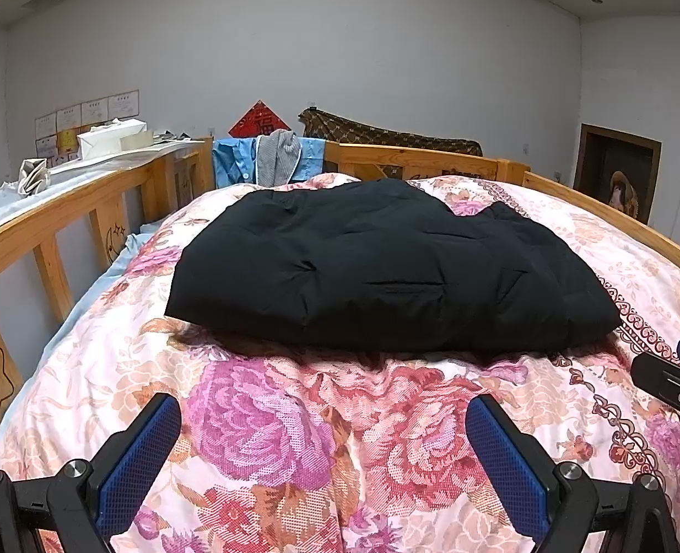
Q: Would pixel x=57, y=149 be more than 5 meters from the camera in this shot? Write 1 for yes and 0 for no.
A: 0
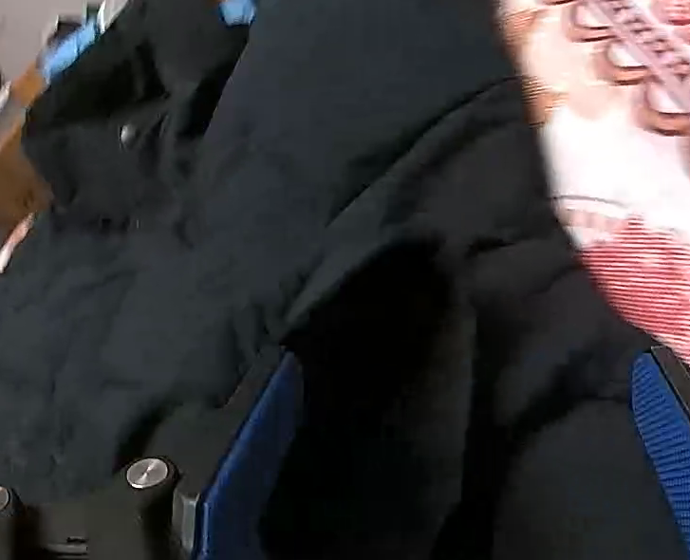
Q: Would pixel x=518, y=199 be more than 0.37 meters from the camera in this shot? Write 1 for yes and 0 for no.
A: 0
